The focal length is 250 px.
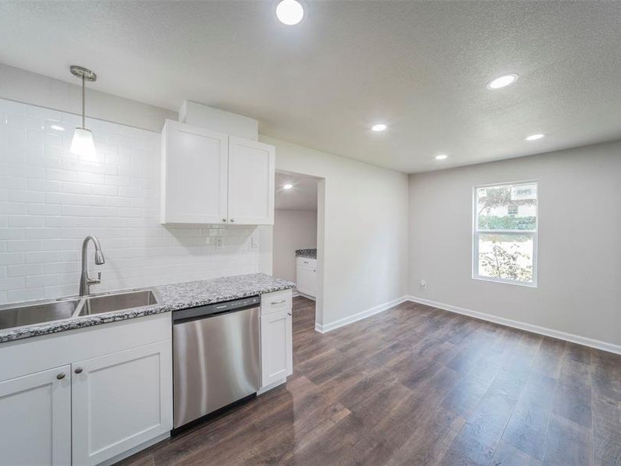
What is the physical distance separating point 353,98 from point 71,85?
209 centimetres

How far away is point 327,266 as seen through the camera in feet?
11.3

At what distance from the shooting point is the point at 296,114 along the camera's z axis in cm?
225

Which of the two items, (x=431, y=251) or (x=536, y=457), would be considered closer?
(x=536, y=457)

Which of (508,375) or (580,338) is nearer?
(508,375)

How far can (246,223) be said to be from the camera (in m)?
2.27

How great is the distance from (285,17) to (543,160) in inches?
153

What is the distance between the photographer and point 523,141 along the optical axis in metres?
2.92

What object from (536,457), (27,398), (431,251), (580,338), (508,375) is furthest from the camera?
(431,251)

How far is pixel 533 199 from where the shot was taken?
3.48 metres

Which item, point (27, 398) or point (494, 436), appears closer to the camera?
point (27, 398)

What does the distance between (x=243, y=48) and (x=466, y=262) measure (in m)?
4.22

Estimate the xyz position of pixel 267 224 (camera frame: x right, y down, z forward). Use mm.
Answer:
(-415, -86, 2414)

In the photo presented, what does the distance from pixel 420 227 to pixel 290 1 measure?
422 cm

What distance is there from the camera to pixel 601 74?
165 centimetres

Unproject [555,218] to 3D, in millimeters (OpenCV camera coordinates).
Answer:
(3187, -187, 3293)

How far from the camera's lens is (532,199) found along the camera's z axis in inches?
137

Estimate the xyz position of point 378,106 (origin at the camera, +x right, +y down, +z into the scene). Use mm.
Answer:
(568, -1061, 2100)

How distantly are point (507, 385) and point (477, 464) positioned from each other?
3.63 ft

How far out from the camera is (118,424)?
1.47 meters

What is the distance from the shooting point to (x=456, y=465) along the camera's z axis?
60.6 inches

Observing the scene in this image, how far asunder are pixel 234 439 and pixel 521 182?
4.46 meters

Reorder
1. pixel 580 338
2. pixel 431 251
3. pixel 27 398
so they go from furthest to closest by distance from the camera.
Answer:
pixel 431 251 > pixel 580 338 > pixel 27 398
